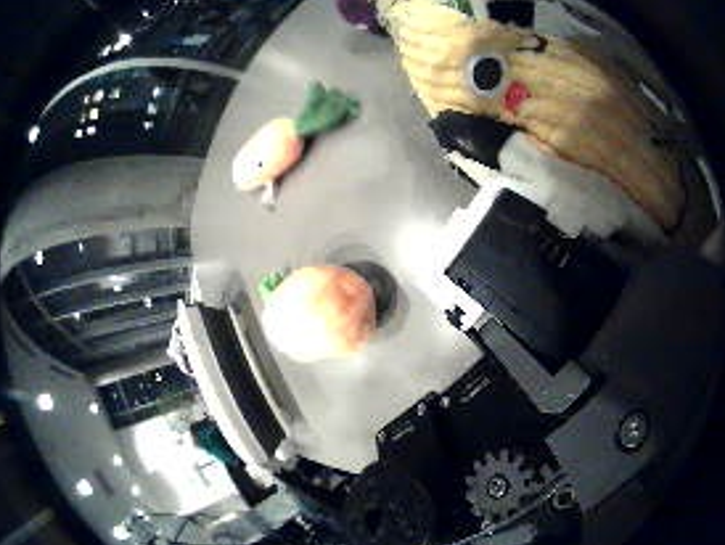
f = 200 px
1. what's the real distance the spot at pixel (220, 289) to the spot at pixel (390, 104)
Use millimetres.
565
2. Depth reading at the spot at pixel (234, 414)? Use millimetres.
248
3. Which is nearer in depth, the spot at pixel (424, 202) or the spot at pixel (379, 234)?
spot at pixel (424, 202)
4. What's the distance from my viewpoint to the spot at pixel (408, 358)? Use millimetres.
169
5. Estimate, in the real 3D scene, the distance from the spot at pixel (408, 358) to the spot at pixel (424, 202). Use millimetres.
135
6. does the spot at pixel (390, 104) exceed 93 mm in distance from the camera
yes
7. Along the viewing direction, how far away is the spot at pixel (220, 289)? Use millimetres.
477
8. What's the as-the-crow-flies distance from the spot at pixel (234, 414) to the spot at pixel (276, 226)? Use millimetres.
317
